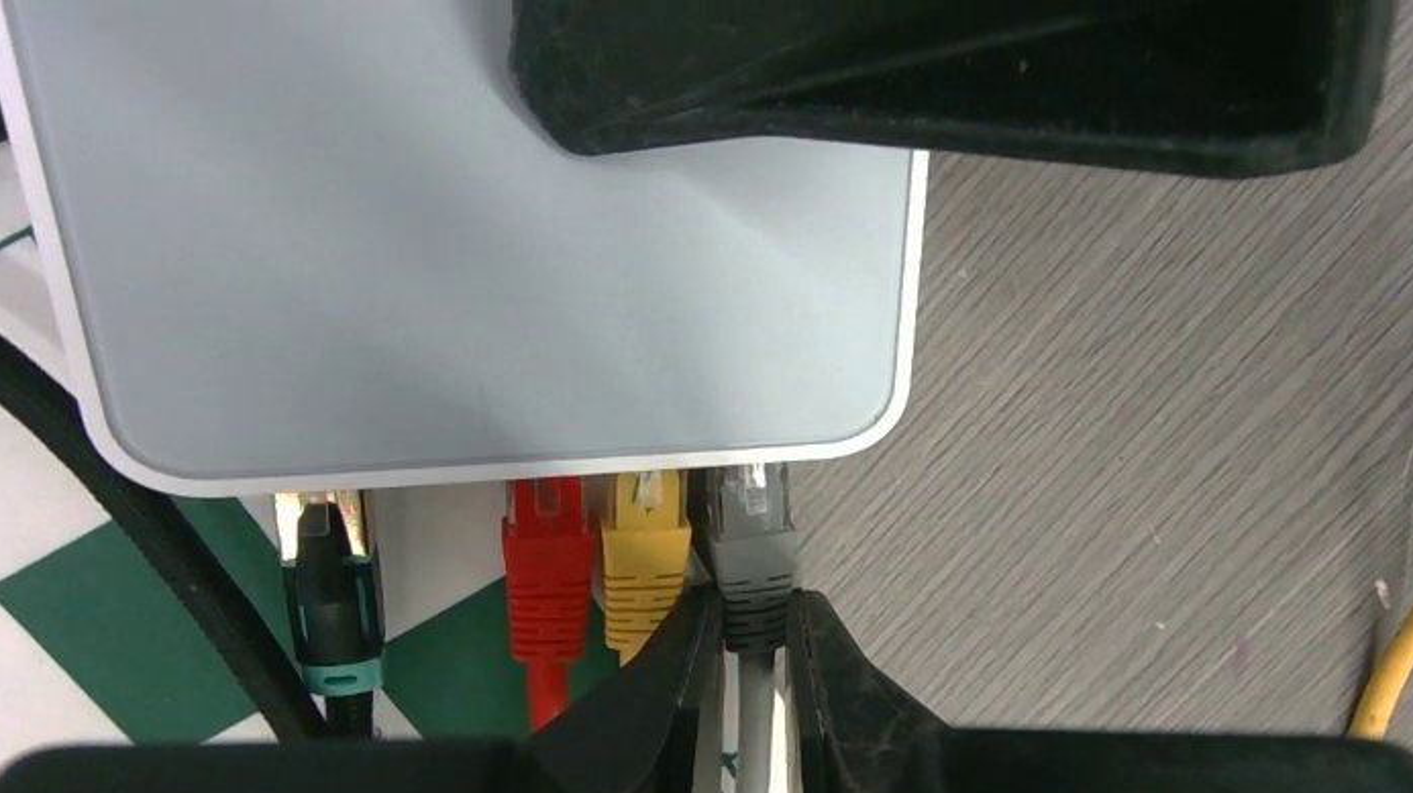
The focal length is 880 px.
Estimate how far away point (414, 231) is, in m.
0.10
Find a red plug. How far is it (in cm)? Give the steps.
Location: (545, 529)
Opposite edges: (509, 606), (590, 599)
Size in the image = √((590 − 509)² + (606 − 599)²) = 81 px
Actual size ≈ 1.2 cm
Depth = focal length × actual size ÷ size in the image = 880 × 1.2 ÷ 81 = 13.0 cm
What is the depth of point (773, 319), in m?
0.12
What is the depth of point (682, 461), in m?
0.12
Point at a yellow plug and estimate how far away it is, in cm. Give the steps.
Location: (647, 531)
Opposite edges: (604, 567), (686, 567)
Size in the image = 686 − 604 = 82 px
Actual size ≈ 1.2 cm
Depth = focal length × actual size ÷ size in the image = 880 × 1.2 ÷ 82 = 12.9 cm
